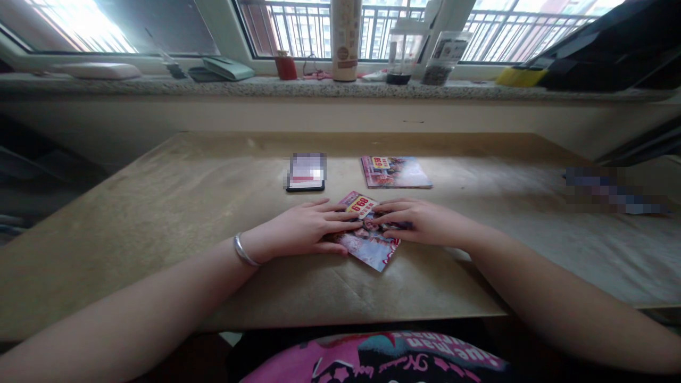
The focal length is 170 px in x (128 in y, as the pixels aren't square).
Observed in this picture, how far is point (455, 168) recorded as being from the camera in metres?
0.42

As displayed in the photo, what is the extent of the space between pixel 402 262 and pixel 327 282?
111 mm

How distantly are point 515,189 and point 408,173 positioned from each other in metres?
0.23

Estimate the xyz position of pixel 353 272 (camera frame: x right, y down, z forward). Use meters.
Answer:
(0.011, 0.147, 0.236)

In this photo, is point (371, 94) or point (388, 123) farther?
point (388, 123)

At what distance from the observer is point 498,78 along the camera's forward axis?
45.6 centimetres

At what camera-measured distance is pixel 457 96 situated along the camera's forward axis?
1.484 ft

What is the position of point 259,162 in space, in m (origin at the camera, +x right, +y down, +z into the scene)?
(-0.214, -0.100, 0.423)

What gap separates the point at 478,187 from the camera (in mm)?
370

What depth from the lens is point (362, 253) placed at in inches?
9.69

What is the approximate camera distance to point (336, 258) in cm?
24.8

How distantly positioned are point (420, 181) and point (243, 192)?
378 mm

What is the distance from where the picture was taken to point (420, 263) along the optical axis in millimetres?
248

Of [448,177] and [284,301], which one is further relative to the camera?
[448,177]

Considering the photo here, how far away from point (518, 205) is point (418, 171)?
8.02 inches

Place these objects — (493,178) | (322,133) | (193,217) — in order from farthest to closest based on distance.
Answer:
(322,133) → (493,178) → (193,217)

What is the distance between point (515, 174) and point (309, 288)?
53.9 cm

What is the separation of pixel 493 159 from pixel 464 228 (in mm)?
391

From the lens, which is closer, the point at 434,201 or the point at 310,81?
the point at 434,201

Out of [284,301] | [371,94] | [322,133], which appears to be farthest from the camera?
[322,133]

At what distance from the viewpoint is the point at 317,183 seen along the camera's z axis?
35.8 cm

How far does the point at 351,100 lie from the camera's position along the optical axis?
20.35 inches

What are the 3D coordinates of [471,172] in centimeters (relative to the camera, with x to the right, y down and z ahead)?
(30.5, -6.4, 41.3)
